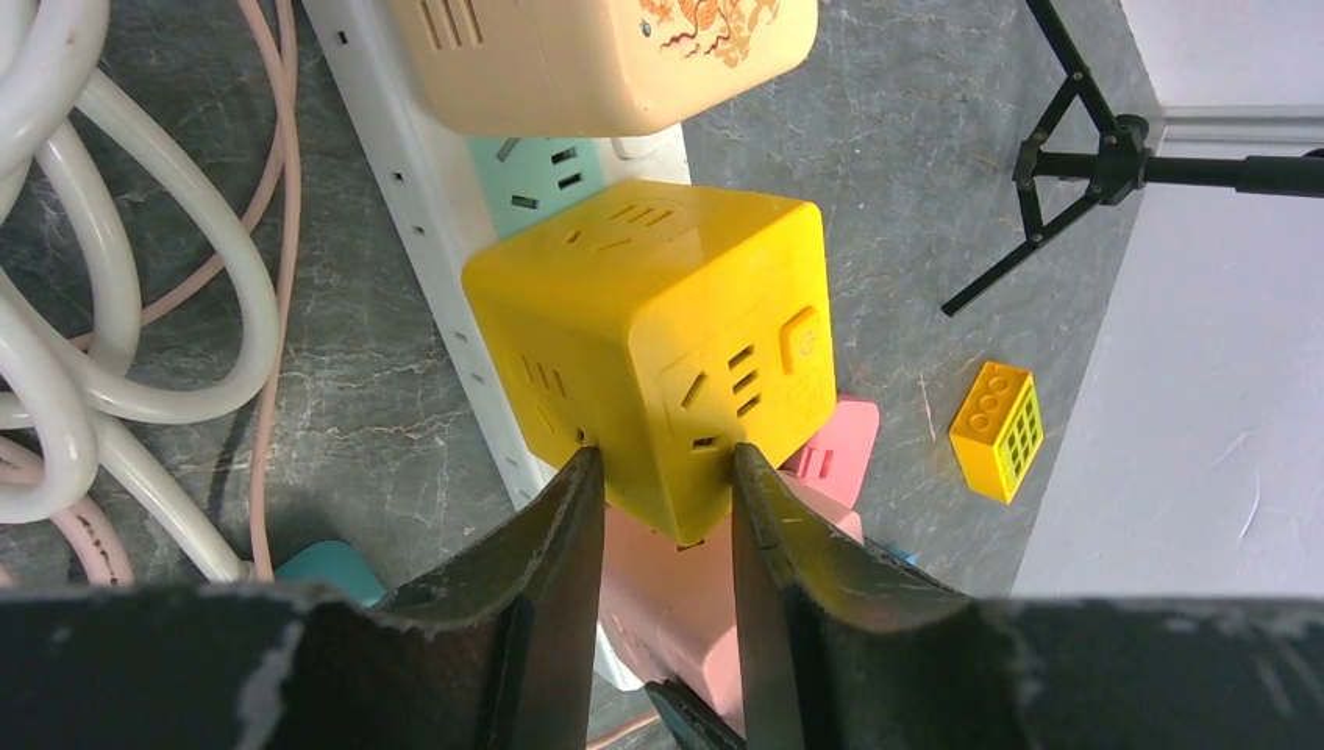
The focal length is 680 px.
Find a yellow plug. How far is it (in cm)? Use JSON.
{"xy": [650, 300], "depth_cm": 11.7}
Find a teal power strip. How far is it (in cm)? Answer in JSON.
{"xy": [539, 172], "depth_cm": 16.1}
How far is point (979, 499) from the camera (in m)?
0.563
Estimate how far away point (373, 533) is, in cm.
18.9
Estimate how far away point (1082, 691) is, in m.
0.031
